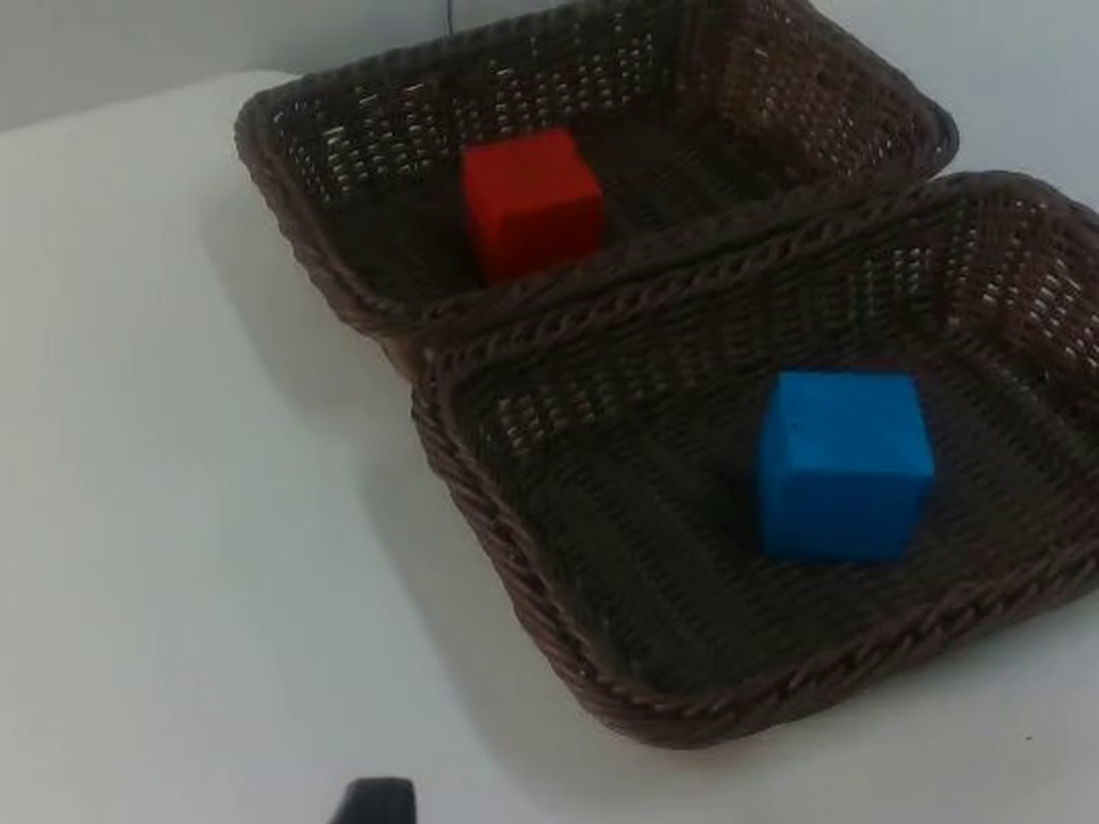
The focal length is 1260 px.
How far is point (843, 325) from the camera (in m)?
0.544
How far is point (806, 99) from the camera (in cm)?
62.1
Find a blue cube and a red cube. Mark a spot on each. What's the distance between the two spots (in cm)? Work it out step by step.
Blue cube: at (845, 471), depth ≈ 44.1 cm
Red cube: at (531, 190), depth ≈ 54.3 cm
Gap in the image plane ≈ 16.2 cm
Depth gap = 54.3 - 44.1 = 10.2 cm
Total distance = √(gap in the image plane² + depth gap²) = √(16.2² + 10.2²) = 19.1 cm
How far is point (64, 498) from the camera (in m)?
0.533
